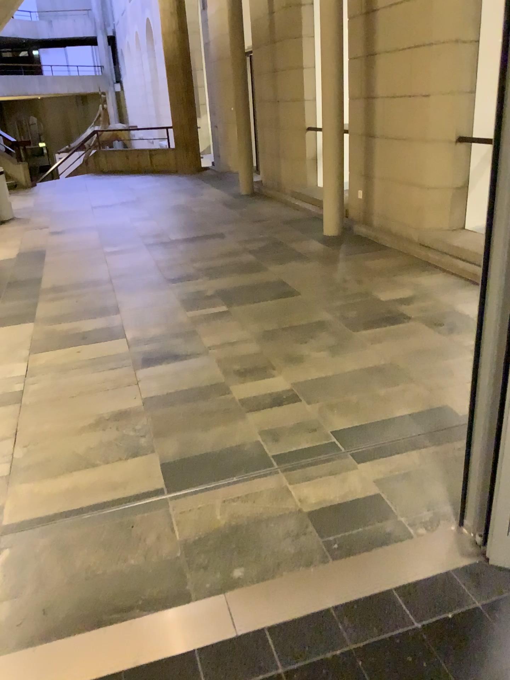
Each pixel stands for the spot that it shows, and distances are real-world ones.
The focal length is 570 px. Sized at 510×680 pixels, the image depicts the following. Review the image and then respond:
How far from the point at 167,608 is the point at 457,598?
2.80 feet

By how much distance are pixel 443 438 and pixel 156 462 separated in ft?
4.02

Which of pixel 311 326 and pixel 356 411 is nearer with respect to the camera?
pixel 356 411

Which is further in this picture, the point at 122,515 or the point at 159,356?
the point at 159,356

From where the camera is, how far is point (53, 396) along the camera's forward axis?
301 cm

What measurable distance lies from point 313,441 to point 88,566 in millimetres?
1049

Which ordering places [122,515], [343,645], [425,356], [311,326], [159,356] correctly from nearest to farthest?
[343,645], [122,515], [425,356], [159,356], [311,326]

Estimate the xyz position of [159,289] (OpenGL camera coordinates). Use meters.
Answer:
(-0.77, 0.35, -4.59)

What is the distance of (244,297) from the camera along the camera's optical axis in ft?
14.0

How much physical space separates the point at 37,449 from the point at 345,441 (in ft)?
4.52

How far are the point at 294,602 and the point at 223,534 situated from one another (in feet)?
1.26

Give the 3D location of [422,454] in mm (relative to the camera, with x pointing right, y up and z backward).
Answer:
(689, -497, -2311)

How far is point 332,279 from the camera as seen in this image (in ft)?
15.0

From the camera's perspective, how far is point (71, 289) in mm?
4758

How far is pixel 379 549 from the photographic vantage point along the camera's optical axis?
184 cm

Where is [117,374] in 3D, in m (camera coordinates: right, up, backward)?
(-0.78, -0.24, -3.20)

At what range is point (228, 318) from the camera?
389 cm

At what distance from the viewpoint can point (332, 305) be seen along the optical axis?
4008 millimetres

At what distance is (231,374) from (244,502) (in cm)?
107

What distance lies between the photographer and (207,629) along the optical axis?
1.61 metres

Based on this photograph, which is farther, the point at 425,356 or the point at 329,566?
the point at 425,356

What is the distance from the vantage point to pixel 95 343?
12.0ft

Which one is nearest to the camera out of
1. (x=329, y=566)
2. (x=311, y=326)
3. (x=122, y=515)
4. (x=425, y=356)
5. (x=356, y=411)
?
(x=329, y=566)
